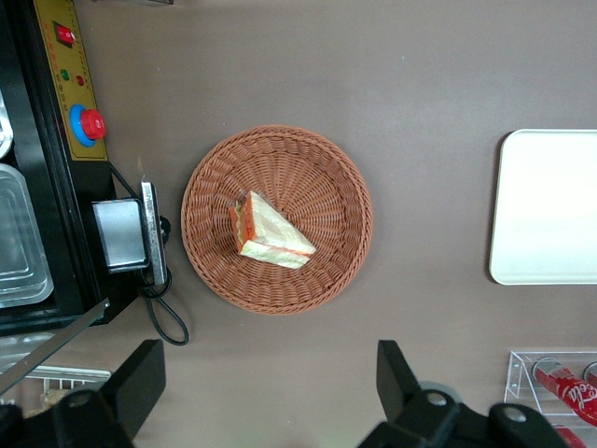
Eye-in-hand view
| finger alignment to the basket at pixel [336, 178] | 7.0 cm right / 6.2 cm up |
| fingertip approach distance the sandwich | 34.1 cm |
| jaw tips to the basket forward along the approach axis | 42.5 cm |
| the sandwich left or right of hand | Left |
